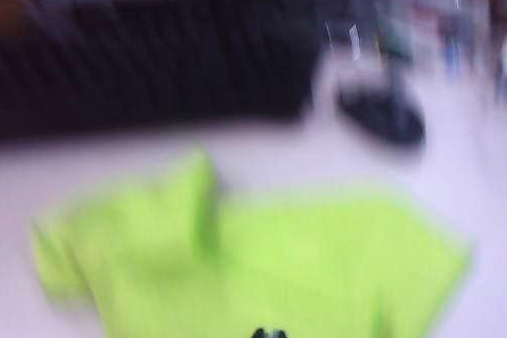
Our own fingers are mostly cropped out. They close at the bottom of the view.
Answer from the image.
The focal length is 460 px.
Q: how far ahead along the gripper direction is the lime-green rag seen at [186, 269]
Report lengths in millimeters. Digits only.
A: 133
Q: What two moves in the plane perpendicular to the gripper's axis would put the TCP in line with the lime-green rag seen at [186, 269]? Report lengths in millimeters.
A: 66 to the left, 108 down
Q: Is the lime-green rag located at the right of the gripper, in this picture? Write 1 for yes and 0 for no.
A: 0
